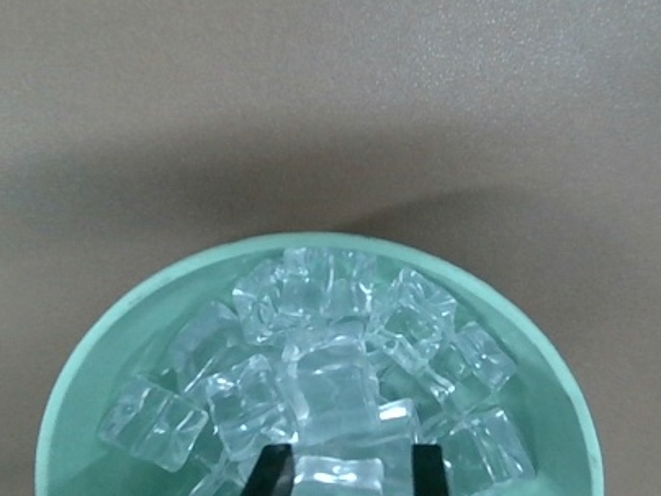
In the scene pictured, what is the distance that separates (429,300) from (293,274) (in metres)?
0.04

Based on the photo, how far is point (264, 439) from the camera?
6.85 inches

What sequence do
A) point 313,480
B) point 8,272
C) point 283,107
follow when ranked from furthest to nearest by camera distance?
point 8,272
point 283,107
point 313,480

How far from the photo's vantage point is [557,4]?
16.8 centimetres

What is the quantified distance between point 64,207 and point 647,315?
0.18 metres

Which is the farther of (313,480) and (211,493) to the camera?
(211,493)

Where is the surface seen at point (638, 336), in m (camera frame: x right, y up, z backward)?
(0.095, -0.027, -0.186)

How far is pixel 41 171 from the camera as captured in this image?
7.67 inches

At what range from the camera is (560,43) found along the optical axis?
0.559 feet

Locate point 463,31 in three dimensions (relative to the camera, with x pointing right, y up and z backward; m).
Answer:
(0.037, 0.060, -0.173)

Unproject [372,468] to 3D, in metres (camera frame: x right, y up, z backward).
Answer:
(0.011, -0.056, -0.161)

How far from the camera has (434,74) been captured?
0.18m

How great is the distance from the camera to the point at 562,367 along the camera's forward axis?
0.444 ft

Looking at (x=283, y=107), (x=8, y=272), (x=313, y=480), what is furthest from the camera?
(x=8, y=272)

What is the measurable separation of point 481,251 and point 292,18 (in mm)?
86

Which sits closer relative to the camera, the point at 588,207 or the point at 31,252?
the point at 588,207

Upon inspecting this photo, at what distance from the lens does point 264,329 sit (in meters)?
0.17

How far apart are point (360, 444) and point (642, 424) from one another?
0.315 feet

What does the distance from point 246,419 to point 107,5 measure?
121 mm

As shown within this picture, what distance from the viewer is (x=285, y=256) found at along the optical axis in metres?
0.16

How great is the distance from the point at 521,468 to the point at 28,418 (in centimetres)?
15.6

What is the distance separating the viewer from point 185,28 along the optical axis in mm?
181

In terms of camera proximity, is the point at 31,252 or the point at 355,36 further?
the point at 31,252
